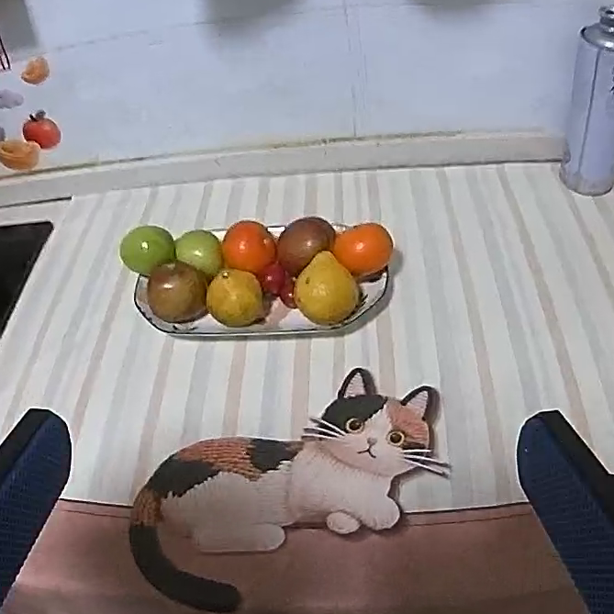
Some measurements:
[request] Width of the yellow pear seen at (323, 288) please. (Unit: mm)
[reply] My estimate is 62 mm.
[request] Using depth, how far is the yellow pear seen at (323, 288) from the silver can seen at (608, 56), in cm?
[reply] Just about 42.3 cm.
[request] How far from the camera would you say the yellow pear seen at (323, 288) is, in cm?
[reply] Looks like 54.0 cm.
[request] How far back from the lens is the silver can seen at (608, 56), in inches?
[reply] Maybe 21.6 in.
